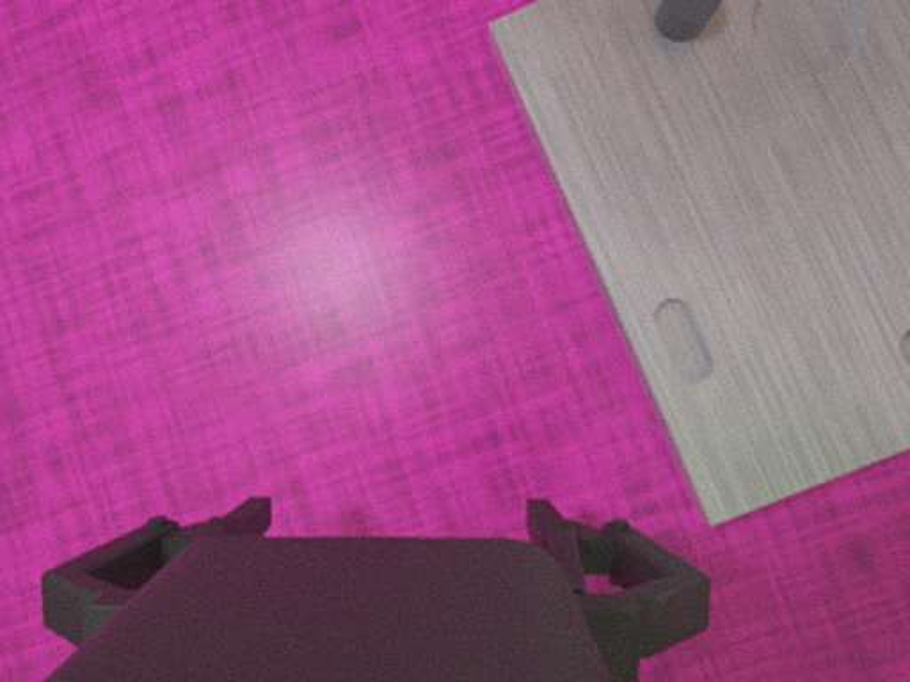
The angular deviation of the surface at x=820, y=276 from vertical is 90°.
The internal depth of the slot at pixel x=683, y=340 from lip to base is 6 mm.
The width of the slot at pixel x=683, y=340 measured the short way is 13 mm.
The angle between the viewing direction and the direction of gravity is 5°.
